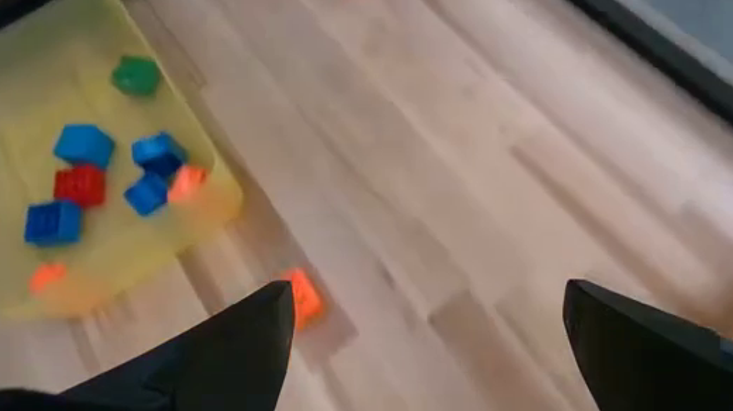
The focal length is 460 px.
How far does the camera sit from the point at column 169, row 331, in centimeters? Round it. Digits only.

35

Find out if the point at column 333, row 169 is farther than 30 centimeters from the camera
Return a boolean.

True

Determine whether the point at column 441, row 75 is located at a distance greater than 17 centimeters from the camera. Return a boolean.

True

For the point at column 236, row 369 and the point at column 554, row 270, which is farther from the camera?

point at column 554, row 270

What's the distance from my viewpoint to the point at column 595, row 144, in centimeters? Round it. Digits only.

35

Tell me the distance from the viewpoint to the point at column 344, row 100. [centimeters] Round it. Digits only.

41

